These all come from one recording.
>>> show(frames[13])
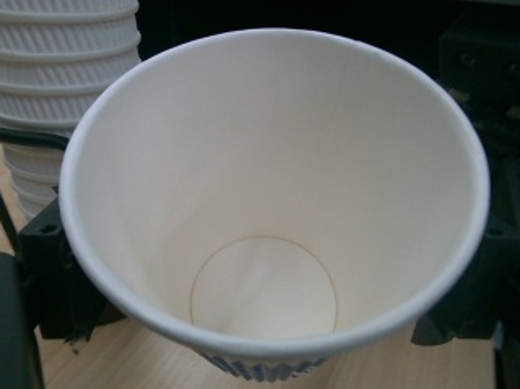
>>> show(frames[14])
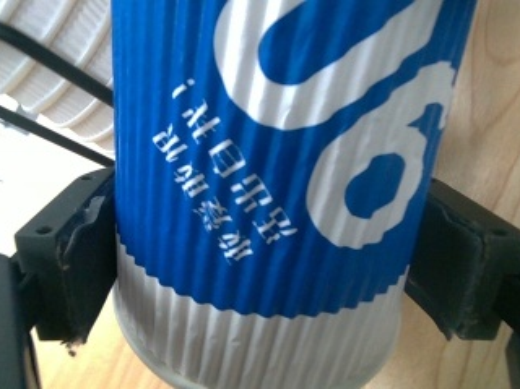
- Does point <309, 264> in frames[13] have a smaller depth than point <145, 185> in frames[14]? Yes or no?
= no
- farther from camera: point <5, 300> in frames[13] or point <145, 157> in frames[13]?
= point <145, 157> in frames[13]
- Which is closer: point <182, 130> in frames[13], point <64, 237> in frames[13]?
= point <64, 237> in frames[13]
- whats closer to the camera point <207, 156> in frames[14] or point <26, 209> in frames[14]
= point <207, 156> in frames[14]
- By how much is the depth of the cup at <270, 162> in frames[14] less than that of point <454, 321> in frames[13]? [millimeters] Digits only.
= 30
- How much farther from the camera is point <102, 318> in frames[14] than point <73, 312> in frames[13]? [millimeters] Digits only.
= 132
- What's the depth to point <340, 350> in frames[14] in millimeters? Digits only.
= 66
